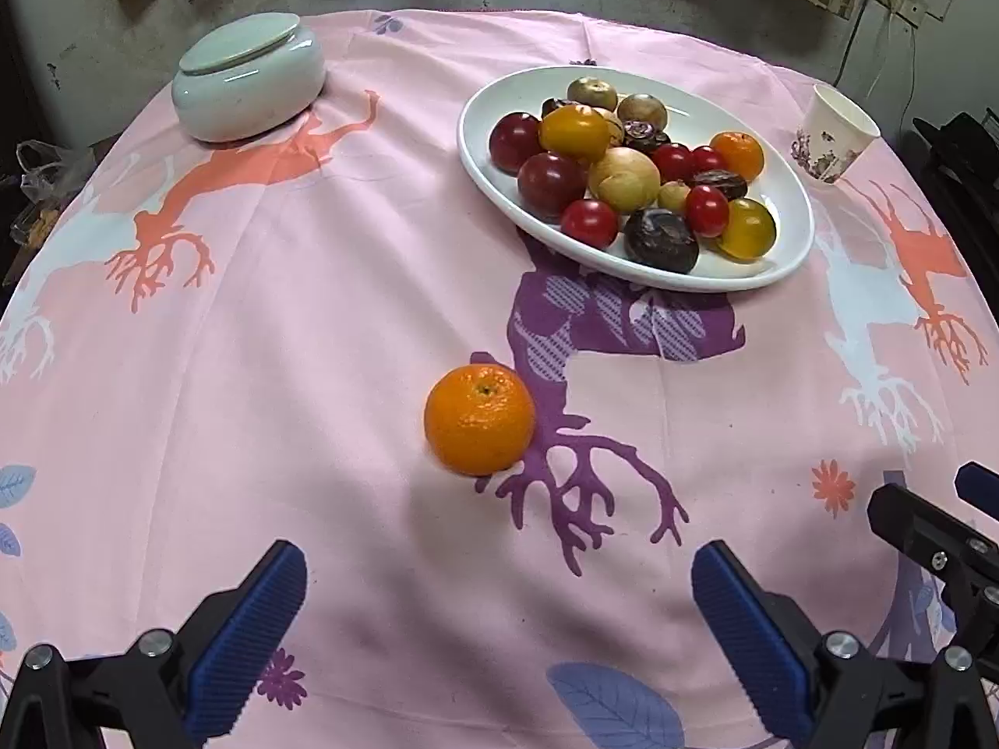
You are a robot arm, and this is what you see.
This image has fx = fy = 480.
Approaching the paper cup to sweep it apart from the orange at pixel (x=478, y=413): come at it from the left or right, in camera terms?
left
To nest the paper cup onto the red tomato at pixel (x=590, y=223), which horizontal direction must the paper cup move as the camera sees it: right or left?
left
Would a depth camera at this viewpoint give the orange at pixel (x=478, y=413) a greater depth reading than the paper cup?
no
If the camera's view of one object were obstructed by the other after lining them up, which would be doing the obstructing, the paper cup or the orange at pixel (x=478, y=413)?
the orange
When a scanner sweeps this picture from top to bottom, does it reach the red tomato at pixel (x=590, y=223) earlier than the orange at pixel (x=478, y=413)?
yes
